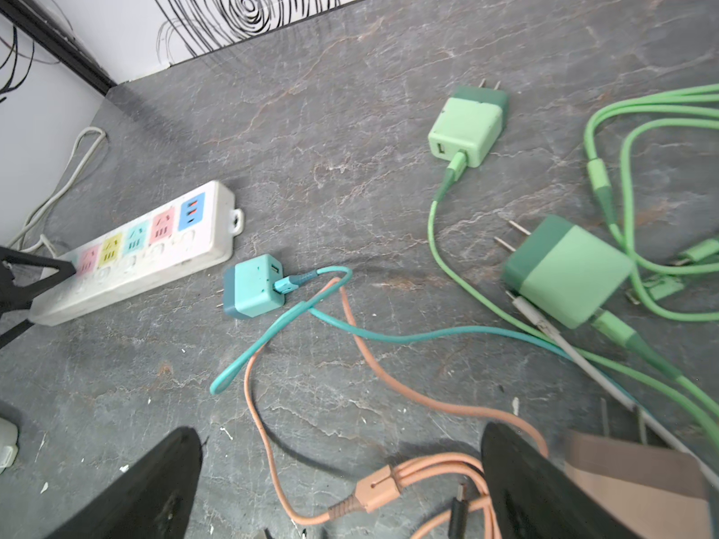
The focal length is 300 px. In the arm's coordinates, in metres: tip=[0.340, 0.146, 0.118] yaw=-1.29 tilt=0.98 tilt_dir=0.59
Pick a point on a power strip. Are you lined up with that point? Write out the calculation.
Power strip: at (176, 240)
Going straight down, the gripper lands at: (415, 432)
Offset right in the picture ≈ -0.215 m
Offset up in the picture ≈ 0.158 m
Picture right, in the arm's axes = (cos(yaw), sin(yaw)) = (cos(-1.29), sin(-1.29)) = (0.277, -0.961)
Picture up, in the arm's axes = (-sin(yaw), cos(yaw)) = (0.961, 0.277)
Move = offset right × picture right + offset up × picture up = -0.215 × (0.277, -0.961) + 0.158 × (0.961, 0.277) = (0.092, 0.250) m
Goal = tip + move = (0.340, 0.146) + (0.092, 0.250) = (0.432, 0.396) m
Length of the move = √(0.092² + 0.250²) = 0.266 m
Lined up (within 0.02 m)? 0.266 ≥ 0.02, so no
